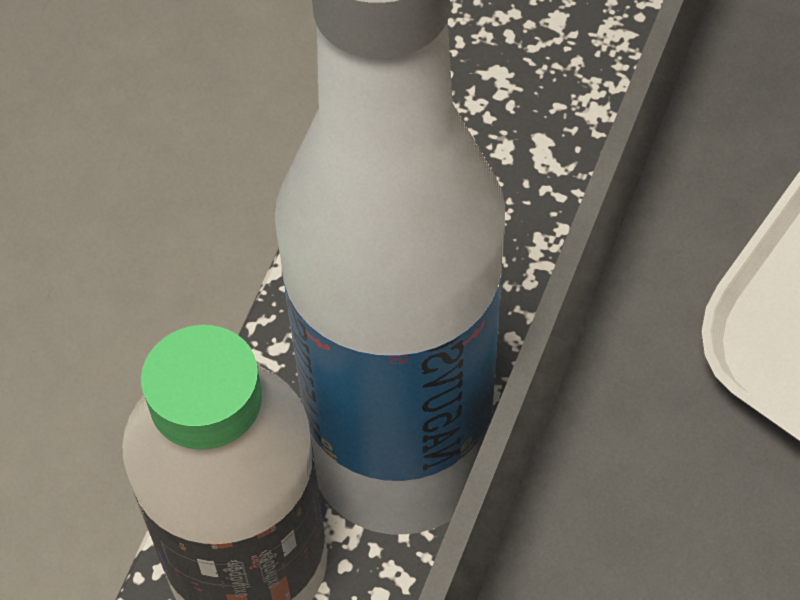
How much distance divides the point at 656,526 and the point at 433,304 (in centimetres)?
15.2

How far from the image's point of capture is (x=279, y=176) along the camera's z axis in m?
1.715

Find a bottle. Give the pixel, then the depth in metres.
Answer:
(225, 472), 0.404 metres

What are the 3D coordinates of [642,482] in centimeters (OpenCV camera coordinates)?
(8.0, 6.0, 50.4)

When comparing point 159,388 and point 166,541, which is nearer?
point 159,388

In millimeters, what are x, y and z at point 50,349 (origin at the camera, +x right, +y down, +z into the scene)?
(-365, 52, 1599)

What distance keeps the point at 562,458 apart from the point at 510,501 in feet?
0.099

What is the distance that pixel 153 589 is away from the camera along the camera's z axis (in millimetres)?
490

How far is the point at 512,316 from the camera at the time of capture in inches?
21.37

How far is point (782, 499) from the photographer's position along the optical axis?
1.639ft

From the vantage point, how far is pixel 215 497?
407mm

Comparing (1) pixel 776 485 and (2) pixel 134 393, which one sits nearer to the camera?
(1) pixel 776 485

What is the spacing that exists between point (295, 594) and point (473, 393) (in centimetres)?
8.9

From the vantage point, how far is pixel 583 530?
0.495m

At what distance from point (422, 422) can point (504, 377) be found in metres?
0.099

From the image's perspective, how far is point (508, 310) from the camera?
0.544 m

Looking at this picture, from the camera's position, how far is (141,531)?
1486 mm

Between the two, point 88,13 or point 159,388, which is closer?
point 159,388
